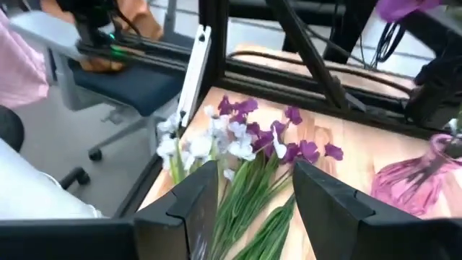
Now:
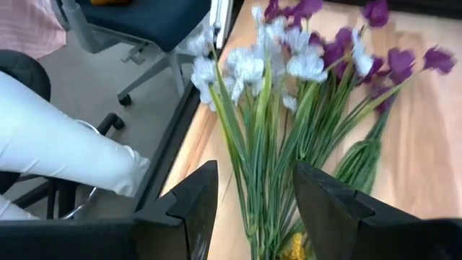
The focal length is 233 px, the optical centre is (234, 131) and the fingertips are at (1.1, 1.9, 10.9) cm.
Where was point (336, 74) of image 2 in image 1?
[266, 154]
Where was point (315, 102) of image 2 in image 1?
[249, 174]
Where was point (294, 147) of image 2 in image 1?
[228, 208]
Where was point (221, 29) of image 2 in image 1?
[187, 112]
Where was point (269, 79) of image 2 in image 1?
[214, 156]
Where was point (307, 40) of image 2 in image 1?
[245, 130]
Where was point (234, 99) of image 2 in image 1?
[186, 169]
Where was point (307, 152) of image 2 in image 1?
[238, 212]
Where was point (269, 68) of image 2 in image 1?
[215, 148]
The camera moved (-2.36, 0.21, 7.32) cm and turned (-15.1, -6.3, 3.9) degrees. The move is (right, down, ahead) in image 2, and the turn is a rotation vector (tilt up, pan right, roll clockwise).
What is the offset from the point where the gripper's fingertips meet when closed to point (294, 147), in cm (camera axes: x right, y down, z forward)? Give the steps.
In image 1: (228, 208)
Lens distortion: small
With the camera's turn undone = (228, 208) rotated by (15.1, 6.3, -3.9) degrees = (256, 144)
Parallax in x = 256 - 294 = -38 px
Pixels from centre = 256 - 234 = 22 px
Depth = (focal length * move right - pixels from centre * move ahead) / parallax = (233 * (-2.36) - 22 * 7.32) / (-38) = (-549.88 - 161.04) / (-38) = -710.92 / (-38) = 18.7 cm
Right of the camera = (x - centre x) * depth / focal length = (294 - 234) * 18.7 / 233 = 4.8 cm
Down from the camera = (y - centre y) * depth / focal length = (147 - 131) * 18.7 / 233 = 1.3 cm
From the fingertips = (right, down, depth) - fingertips = (4.8, 1.3, 18.7) - (1.1, 1.9, 10.9) = (3.7, -0.6, 7.8) cm
Between the fingers? no
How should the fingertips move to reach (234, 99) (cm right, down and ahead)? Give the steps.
In image 1: (186, 169)
Lens distortion: small
With the camera's turn undone = (186, 169) rotated by (15.1, 6.3, -3.9) degrees = (213, 109)
Parallax in x = 213 - 234 = -21 px
Pixels from centre = 213 - 234 = -21 px
Depth = (focal length * move right - pixels from centre * move ahead) / parallax = (233 * (-2.36) - (-21) * 7.32) / (-21) = (-549.88 - (-153.72)) / (-21) = -396.16 / (-21) = 18.9 cm
Right of the camera = (x - centre x) * depth / focal length = (234 - 234) * 18.9 / 233 = 0.0 cm
Down from the camera = (y - centre y) * depth / focal length = (99 - 131) * 18.9 / 233 = -2.6 cm
From the fingertips = (right, down, depth) - fingertips = (0.0, -2.6, 18.9) - (1.1, 1.9, 10.9) = (-1.1, -4.5, 8.0) cm
Between the fingers? no
